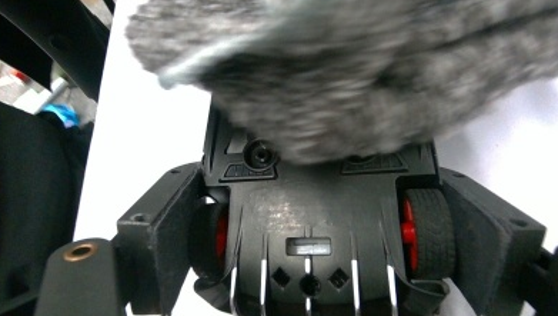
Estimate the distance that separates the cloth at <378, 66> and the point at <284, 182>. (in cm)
Estimated: 3.6 centimetres.
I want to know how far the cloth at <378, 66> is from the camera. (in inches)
It's roughly 2.6 inches from the lens.
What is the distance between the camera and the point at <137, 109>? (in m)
Looks like 0.158 metres.
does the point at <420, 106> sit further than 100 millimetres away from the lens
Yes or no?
no
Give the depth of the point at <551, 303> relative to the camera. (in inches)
Estimated at 2.1 inches.
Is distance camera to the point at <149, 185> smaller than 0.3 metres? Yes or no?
yes
